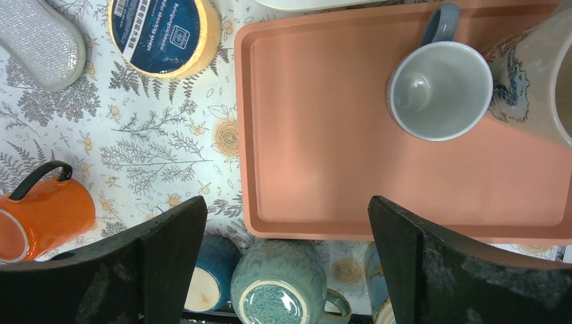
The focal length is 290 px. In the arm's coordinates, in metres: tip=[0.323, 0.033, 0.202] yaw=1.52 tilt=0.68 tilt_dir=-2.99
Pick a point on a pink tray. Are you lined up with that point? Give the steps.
Pink tray: at (328, 154)
Where the gripper would land, going straight down: (314, 148)
Gap right in the picture ≈ 0.016 m
Gap up in the picture ≈ -0.006 m
Picture right, in the arm's axes = (cos(yaw), sin(yaw)) = (cos(1.52), sin(1.52)) = (0.051, 0.999)
Picture up, in the arm's axes = (-sin(yaw), cos(yaw)) = (-0.999, 0.051)
Move = gap right × picture right + gap up × picture up = 0.016 × (0.051, 0.999) + (-0.006) × (-0.999, 0.051) = (0.007, 0.016) m
New position = tip + move = (0.323, 0.033) + (0.007, 0.016) = (0.330, 0.049) m
Distance to move = √(0.007² + 0.016²) = 0.017 m
Lined up (within 0.02 m)? 0.017 < 0.02, so yes
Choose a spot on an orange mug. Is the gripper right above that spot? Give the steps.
Orange mug: at (48, 209)
Where the gripper would land, going straight down: (314, 148)
Gap right in the picture ≈ -0.313 m
Gap up in the picture ≈ -0.073 m
Picture right, in the arm's axes = (cos(yaw), sin(yaw)) = (cos(1.52), sin(1.52)) = (0.051, 0.999)
Picture up, in the arm's axes = (-sin(yaw), cos(yaw)) = (-0.999, 0.051)
Move = gap right × picture right + gap up × picture up = -0.313 × (0.051, 0.999) + (-0.073) × (-0.999, 0.051) = (0.057, -0.316) m
New position = tip + move = (0.323, 0.033) + (0.057, -0.316) = (0.380, -0.283) m
Distance to move = √(0.057² + (-0.316)²) = 0.321 m
Lined up (within 0.02 m)? 0.321 ≥ 0.02, so no
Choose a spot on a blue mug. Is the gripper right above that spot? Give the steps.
Blue mug: at (219, 253)
Where the gripper would land, going straight down: (314, 148)
Gap right in the picture ≈ -0.111 m
Gap up in the picture ≈ -0.127 m
Picture right, in the arm's axes = (cos(yaw), sin(yaw)) = (cos(1.52), sin(1.52)) = (0.051, 0.999)
Picture up, in the arm's axes = (-sin(yaw), cos(yaw)) = (-0.999, 0.051)
Move = gap right × picture right + gap up × picture up = -0.111 × (0.051, 0.999) + (-0.127) × (-0.999, 0.051) = (0.121, -0.117) m
New position = tip + move = (0.323, 0.033) + (0.121, -0.117) = (0.444, -0.084) m
Distance to move = √(0.121² + (-0.117)²) = 0.168 m
Lined up (within 0.02 m)? 0.168 ≥ 0.02, so no
